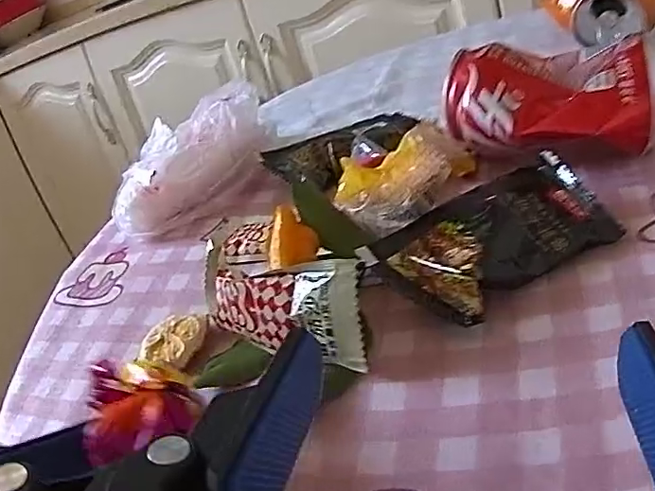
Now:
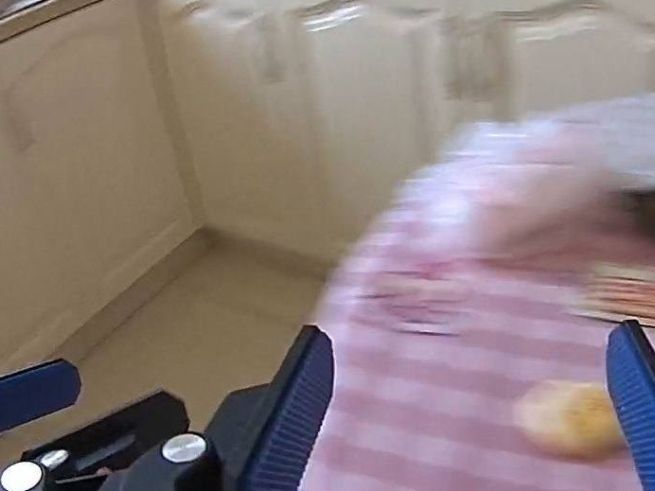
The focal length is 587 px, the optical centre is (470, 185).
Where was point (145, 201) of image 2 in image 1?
[36, 285]
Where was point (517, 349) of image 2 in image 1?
[152, 302]
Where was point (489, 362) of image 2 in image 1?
[130, 316]
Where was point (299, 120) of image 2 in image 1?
hidden
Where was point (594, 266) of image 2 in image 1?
[237, 220]
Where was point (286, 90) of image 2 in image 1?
[127, 147]
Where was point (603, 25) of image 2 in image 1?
[378, 9]
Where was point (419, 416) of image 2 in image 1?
[73, 367]
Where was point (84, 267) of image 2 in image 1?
out of view
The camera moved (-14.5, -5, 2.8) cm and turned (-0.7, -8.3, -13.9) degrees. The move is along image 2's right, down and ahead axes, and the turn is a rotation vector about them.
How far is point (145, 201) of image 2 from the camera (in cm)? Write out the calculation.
In image 1: (36, 285)
Lens distortion: too large to triangulate
Estimated depth ≈ 130.3 cm
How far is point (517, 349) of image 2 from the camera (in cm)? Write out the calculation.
In image 1: (152, 302)
Lens distortion: too large to triangulate
Estimated depth ≈ 24.3 cm
